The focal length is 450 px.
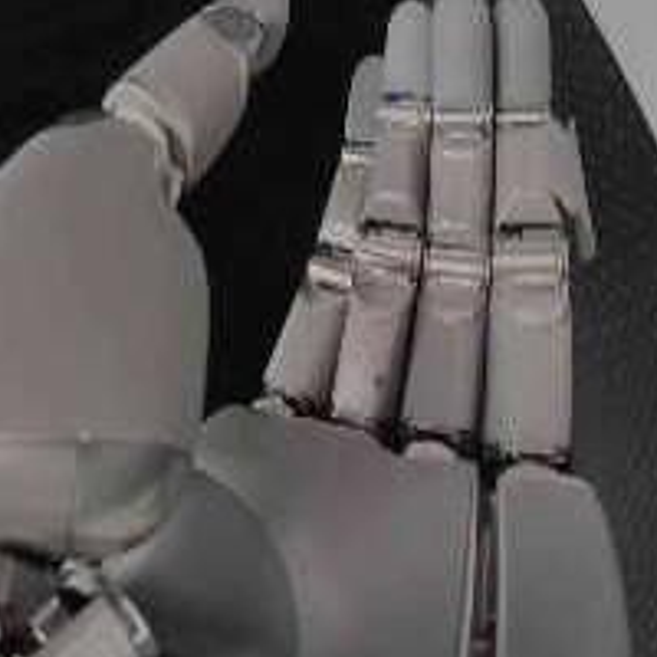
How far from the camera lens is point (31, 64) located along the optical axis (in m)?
0.690

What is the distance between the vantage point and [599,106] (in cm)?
20.6

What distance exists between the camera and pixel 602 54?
0.621 feet

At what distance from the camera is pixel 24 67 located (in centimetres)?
68.6

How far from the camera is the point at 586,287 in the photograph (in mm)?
261

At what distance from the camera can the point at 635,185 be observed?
0.197 m

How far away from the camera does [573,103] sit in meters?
0.225

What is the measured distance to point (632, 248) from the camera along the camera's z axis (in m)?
0.211

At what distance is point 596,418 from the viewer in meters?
0.276
